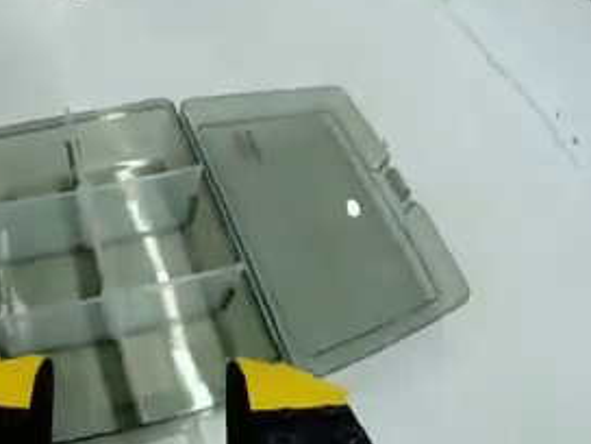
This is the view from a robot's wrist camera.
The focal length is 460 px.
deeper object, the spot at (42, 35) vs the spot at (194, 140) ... the spot at (42, 35)
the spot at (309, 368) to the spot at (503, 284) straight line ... 17.2 cm
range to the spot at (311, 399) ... 9.7 cm
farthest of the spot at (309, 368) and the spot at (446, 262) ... the spot at (446, 262)
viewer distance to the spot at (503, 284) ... 29.5 cm
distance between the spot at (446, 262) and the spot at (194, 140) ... 15.5 cm
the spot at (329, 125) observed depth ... 28.8 cm
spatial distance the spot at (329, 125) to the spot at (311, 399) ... 21.6 cm
